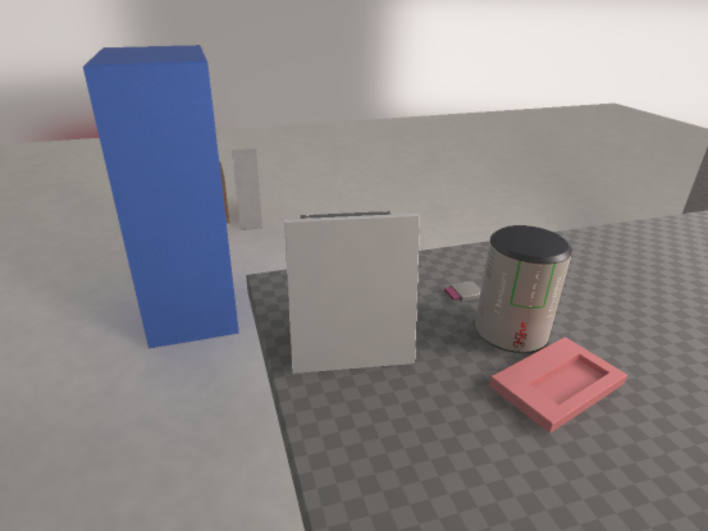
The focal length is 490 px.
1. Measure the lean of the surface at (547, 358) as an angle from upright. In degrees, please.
90
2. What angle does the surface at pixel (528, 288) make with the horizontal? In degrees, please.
90
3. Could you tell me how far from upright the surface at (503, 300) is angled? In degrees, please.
0
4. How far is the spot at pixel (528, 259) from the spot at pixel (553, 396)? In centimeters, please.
12
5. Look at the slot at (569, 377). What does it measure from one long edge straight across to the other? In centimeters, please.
3
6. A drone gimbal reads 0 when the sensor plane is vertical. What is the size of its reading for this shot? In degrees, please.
30
